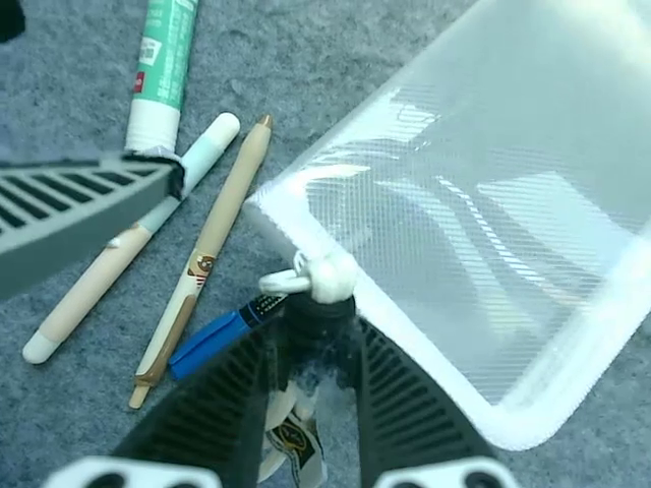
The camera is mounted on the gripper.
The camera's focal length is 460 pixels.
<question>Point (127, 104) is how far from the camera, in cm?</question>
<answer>21.1 cm.</answer>
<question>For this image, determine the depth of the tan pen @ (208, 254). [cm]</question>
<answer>20.3 cm.</answer>
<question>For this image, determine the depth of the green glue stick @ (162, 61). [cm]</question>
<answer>19.3 cm.</answer>
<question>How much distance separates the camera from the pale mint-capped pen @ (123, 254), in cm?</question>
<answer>20.2 cm.</answer>
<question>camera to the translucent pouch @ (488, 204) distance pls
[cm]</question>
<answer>21.4 cm.</answer>
